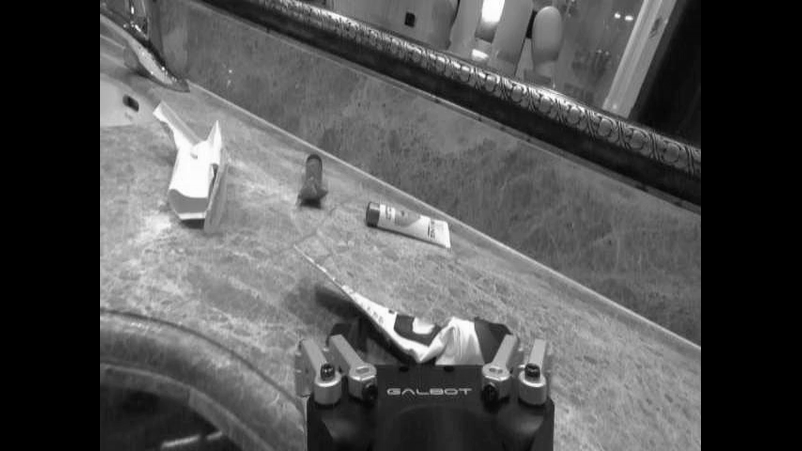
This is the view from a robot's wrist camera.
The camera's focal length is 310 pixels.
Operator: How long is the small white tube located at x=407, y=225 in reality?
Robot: About 11.7 cm
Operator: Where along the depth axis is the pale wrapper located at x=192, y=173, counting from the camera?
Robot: About 30.1 cm
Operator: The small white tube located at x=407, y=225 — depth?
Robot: About 38.9 cm
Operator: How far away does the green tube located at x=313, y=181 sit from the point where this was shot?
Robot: About 37.8 cm
